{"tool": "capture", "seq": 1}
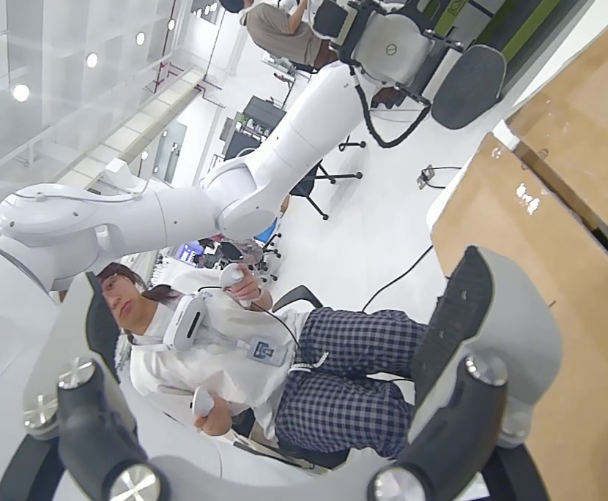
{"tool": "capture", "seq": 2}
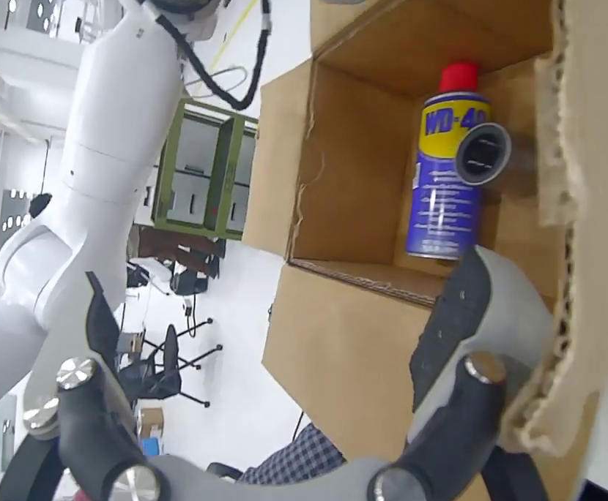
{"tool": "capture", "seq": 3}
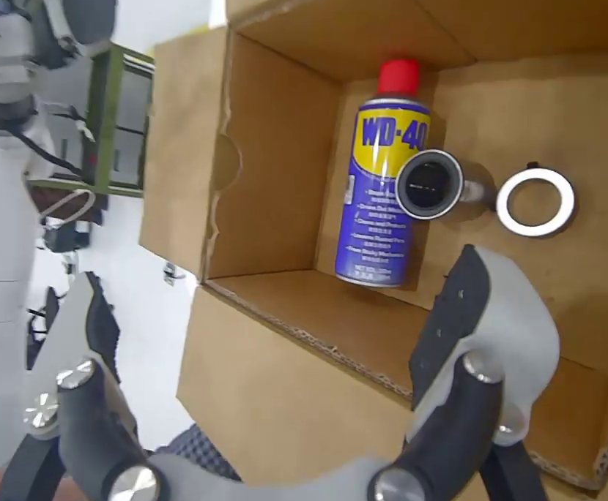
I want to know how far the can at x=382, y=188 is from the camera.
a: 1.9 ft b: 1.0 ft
b
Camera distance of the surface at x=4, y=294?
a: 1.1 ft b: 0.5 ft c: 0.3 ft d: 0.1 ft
a
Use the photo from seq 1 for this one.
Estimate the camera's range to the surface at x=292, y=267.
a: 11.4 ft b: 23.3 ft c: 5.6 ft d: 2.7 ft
a
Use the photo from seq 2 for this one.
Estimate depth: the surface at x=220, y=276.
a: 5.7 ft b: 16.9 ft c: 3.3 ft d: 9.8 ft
d
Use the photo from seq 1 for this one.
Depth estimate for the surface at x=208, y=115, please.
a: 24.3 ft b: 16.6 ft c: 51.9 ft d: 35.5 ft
b
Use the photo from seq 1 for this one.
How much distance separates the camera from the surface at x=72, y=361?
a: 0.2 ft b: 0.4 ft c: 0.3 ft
c
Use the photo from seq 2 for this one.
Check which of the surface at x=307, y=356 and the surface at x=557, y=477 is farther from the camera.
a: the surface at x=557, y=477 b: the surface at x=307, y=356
b
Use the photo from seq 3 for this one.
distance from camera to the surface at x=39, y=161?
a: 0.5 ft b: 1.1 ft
b
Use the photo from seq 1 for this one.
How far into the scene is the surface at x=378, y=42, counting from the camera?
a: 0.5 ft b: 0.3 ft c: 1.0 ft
c
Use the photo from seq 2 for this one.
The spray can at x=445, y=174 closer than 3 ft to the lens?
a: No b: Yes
b
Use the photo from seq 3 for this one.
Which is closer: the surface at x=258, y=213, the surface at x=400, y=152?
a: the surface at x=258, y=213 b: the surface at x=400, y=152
b
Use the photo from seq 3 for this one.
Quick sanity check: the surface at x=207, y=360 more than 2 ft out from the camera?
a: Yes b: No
b
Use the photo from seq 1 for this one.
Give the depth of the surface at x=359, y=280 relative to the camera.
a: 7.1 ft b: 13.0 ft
a
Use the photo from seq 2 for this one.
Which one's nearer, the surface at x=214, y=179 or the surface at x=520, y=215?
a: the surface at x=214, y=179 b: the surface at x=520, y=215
b
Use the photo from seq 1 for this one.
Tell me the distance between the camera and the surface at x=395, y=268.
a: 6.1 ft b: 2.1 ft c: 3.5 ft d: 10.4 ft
a
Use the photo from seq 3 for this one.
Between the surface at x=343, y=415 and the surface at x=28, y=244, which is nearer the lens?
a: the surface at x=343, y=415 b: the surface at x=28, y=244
a
